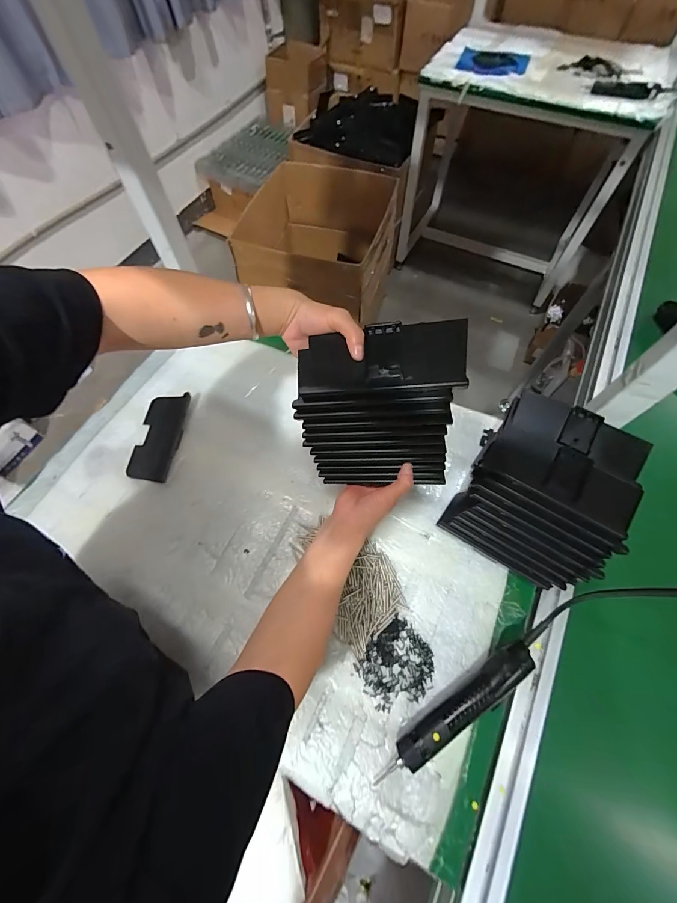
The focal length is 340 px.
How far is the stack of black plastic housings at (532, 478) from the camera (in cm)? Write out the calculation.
Edge pixels: (602, 417), (510, 570)
Physical span parallel to the image plane: about 25.1 cm
Apparent span = sqrt((602 - 510)^2 + (570 - 417)^2) = 179 px
Depth = focal length * physical span / apparent span = 340 * 25.1 / 179 = 47.7 cm
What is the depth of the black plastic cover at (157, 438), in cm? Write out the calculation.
Edge pixels: (185, 393), (151, 482)
Physical span parallel to the image plane: about 16.8 cm
Apparent span = sqrt((185 - 151)^2 + (482 - 393)^2) = 95 px
Depth = focal length * physical span / apparent span = 340 * 16.8 / 95 = 60.1 cm
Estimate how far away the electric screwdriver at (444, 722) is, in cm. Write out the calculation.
Edge pixels: (373, 781), (529, 649)
Physical span parallel to the image plane: about 25.1 cm
Apparent span = sqrt((529 - 373)^2 + (781 - 649)^2) = 204 px
Depth = focal length * physical span / apparent span = 340 * 25.1 / 204 = 41.8 cm
